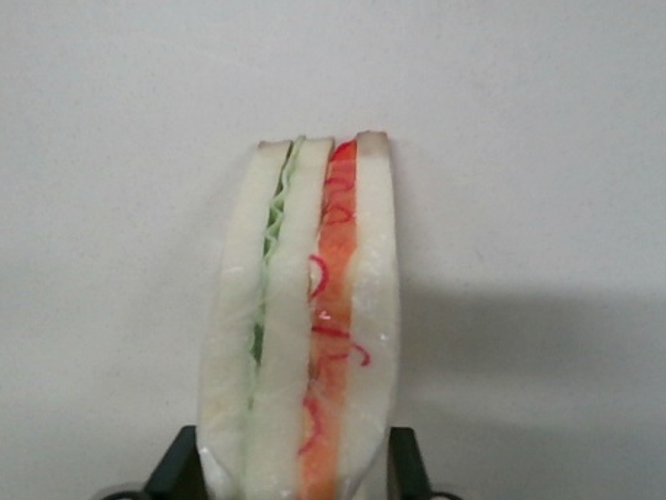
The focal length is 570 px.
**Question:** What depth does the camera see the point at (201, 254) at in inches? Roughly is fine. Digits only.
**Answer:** 8

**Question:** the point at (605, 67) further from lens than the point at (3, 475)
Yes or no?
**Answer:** no

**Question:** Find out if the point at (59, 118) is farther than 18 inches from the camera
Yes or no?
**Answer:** no

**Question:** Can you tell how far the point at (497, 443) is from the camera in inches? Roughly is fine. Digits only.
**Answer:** 8

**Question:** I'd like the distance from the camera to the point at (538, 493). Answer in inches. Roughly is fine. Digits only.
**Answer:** 8

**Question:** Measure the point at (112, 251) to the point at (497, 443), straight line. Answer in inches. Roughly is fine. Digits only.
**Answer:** 6

